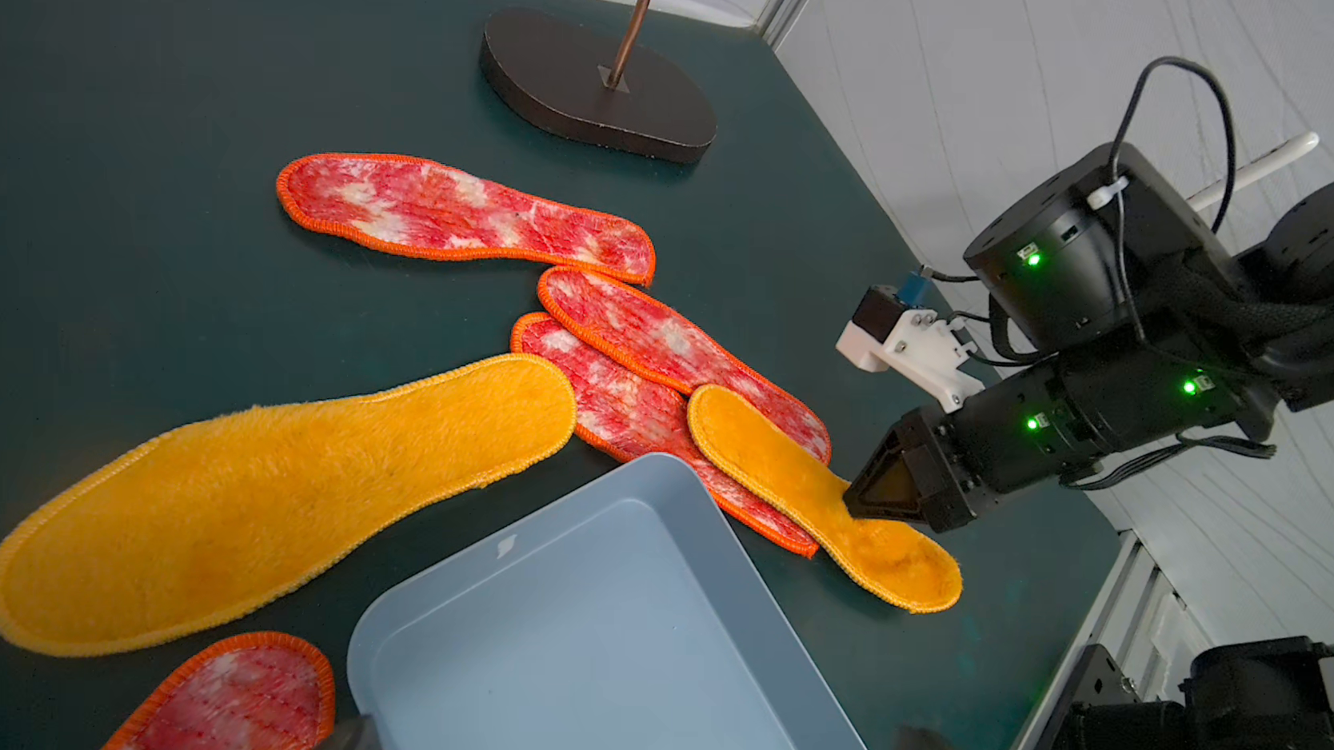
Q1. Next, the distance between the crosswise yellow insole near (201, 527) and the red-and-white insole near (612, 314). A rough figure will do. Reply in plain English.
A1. My estimate is 24 cm.

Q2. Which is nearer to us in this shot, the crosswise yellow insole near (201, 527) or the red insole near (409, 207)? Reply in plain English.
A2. The crosswise yellow insole is closer.

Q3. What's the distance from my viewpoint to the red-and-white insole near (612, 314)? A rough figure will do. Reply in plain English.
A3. Maybe 35 cm.

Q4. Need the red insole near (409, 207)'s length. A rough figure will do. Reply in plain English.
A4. Roughly 24 cm.

